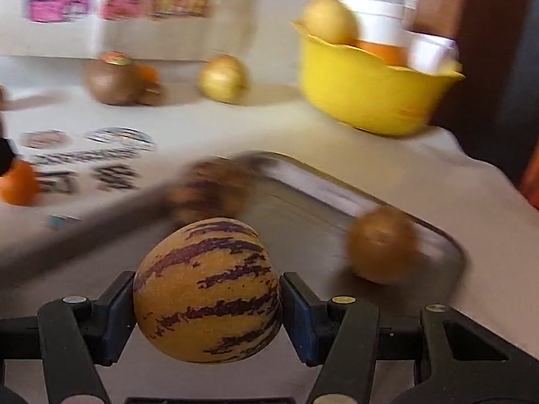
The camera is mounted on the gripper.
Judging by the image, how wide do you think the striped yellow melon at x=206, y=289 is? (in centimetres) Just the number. 4.2
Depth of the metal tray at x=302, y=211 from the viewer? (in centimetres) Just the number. 32.1
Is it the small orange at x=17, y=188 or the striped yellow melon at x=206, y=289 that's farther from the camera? small orange
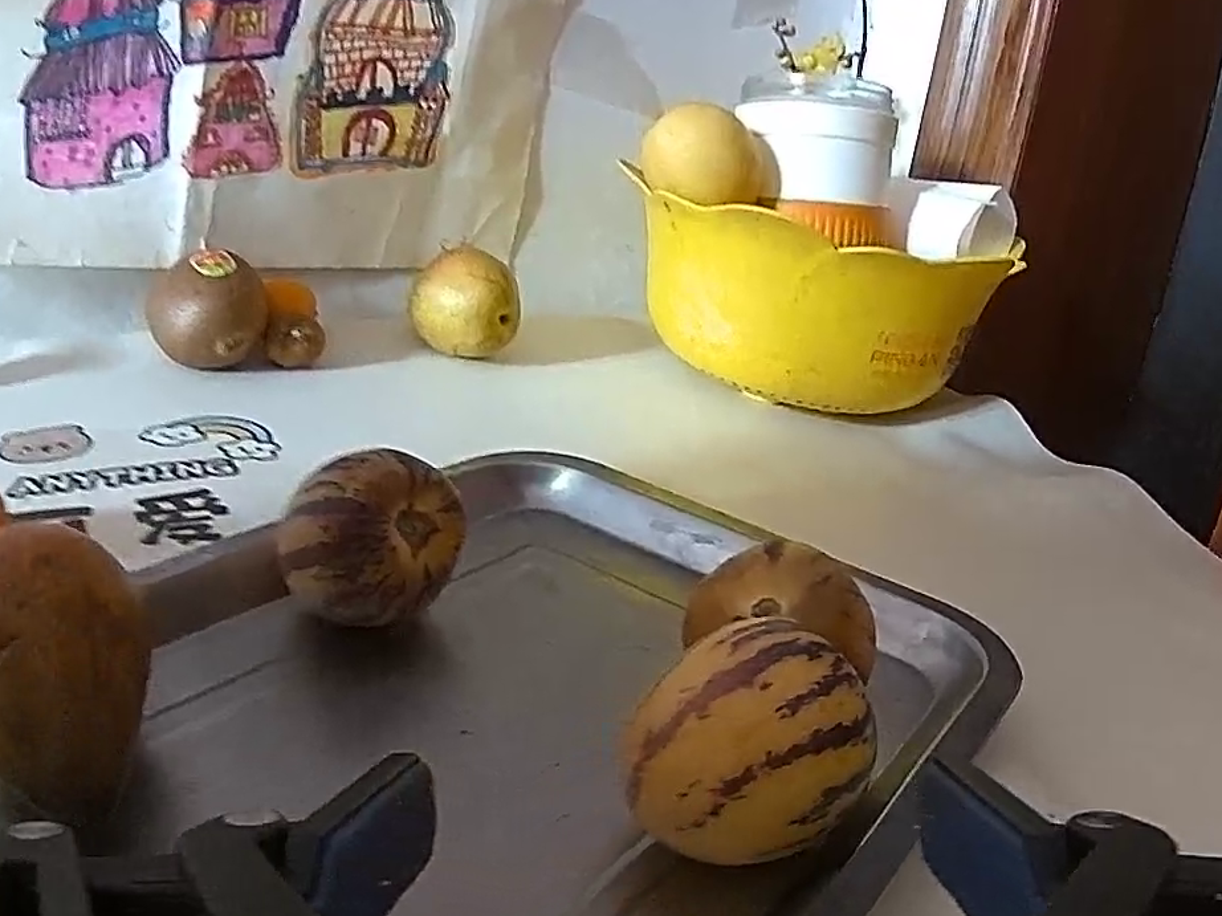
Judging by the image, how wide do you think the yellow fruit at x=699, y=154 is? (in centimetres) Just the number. 5.7
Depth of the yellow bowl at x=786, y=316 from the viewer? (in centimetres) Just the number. 44.3
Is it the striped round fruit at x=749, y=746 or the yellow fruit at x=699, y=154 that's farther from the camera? yellow fruit
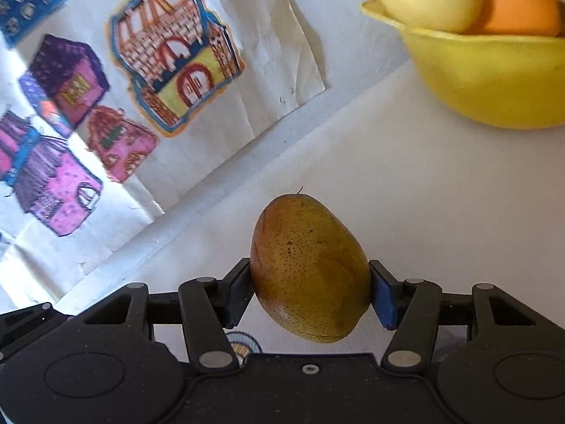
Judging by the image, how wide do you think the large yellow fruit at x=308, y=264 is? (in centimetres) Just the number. 5.6
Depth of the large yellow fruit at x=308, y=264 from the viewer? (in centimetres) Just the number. 10.9
